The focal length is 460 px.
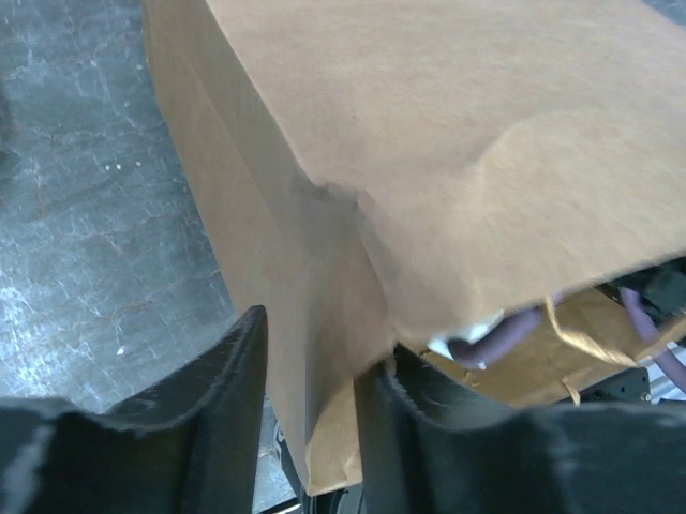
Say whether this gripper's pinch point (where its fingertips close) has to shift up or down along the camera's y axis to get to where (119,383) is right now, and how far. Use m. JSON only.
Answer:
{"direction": "down", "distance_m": 0.073}

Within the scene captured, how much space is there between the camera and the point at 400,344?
4.55 inches

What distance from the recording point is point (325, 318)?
127 mm

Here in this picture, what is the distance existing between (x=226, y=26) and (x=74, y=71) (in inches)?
8.38

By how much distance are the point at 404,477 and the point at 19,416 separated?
5.0 cm

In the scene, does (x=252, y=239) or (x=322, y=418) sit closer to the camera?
(x=322, y=418)

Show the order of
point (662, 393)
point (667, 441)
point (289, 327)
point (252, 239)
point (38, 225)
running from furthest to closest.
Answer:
1. point (662, 393)
2. point (38, 225)
3. point (252, 239)
4. point (289, 327)
5. point (667, 441)

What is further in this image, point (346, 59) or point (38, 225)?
point (38, 225)

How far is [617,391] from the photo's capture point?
53.6cm

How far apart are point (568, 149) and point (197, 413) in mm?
126

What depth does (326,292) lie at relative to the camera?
0.125 metres

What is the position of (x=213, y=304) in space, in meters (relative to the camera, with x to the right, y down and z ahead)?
(-0.100, 0.037, 0.353)

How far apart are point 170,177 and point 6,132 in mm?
107

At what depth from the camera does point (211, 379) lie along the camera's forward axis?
0.284ft

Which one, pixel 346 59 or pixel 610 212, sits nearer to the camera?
pixel 610 212

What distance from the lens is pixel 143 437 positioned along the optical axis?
40 mm

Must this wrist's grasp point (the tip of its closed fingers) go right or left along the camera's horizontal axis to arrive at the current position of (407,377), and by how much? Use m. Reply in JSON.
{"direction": "right", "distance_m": 0.024}

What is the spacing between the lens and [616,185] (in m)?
0.134

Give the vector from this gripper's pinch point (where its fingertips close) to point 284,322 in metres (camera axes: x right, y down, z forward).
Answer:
(-0.009, 0.004, 0.010)

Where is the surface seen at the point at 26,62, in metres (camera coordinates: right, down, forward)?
(-0.210, -0.129, 0.292)

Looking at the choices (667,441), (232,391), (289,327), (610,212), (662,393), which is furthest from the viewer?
(662,393)

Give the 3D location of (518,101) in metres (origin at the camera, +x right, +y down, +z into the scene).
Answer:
(0.056, -0.050, 0.151)

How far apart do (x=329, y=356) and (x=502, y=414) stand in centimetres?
6.3

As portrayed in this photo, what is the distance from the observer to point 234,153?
0.584 feet

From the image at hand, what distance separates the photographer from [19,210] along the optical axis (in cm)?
29.2

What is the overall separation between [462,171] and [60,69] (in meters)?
0.302

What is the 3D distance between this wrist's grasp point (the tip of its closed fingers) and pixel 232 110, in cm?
8.0
